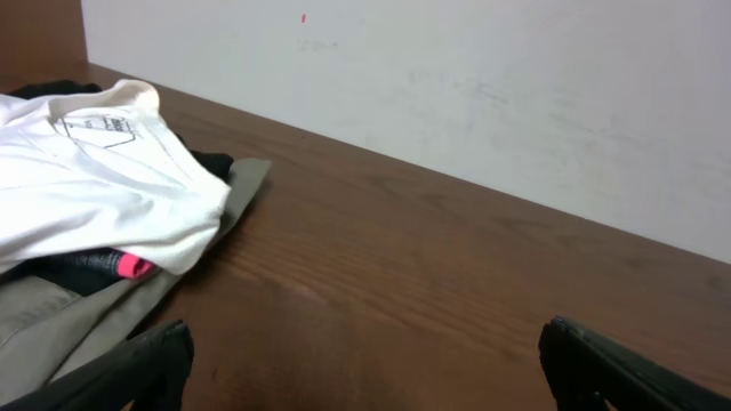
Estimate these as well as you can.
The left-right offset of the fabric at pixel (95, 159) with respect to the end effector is 19 centimetres left.
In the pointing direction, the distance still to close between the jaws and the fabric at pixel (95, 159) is 17 centimetres.
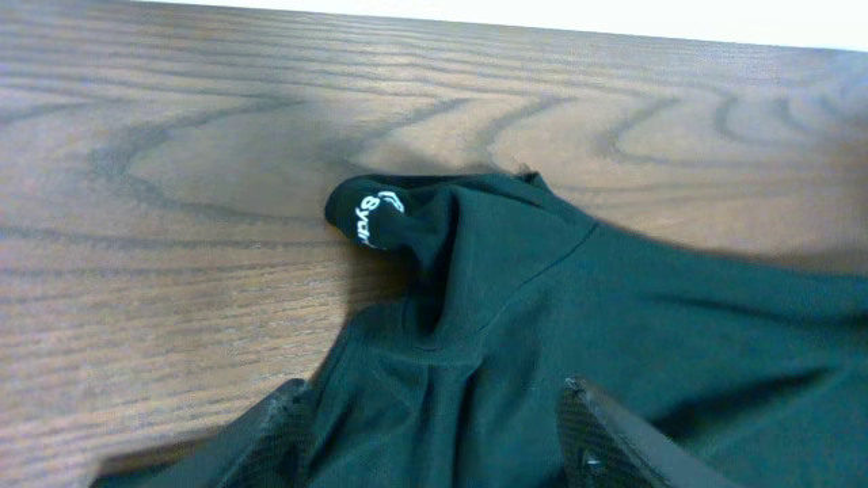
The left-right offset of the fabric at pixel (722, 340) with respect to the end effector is 21 centimetres right.
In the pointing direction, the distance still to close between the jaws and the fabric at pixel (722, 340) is 18 centimetres.
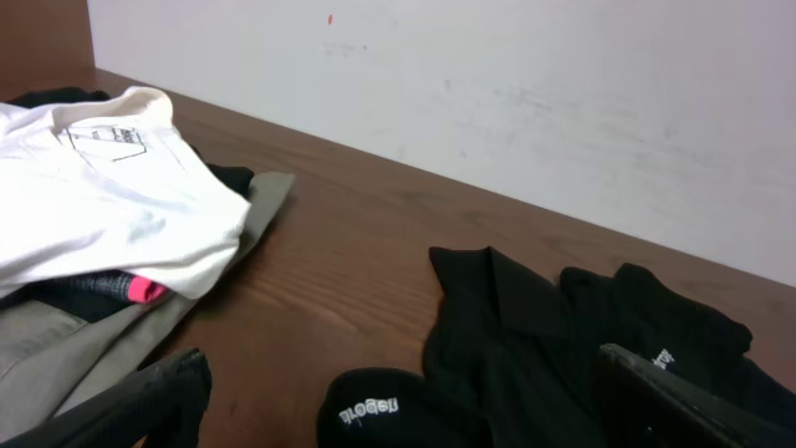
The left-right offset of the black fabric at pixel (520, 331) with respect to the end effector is 11 centimetres right.
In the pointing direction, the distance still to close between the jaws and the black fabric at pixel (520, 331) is 21 centimetres.
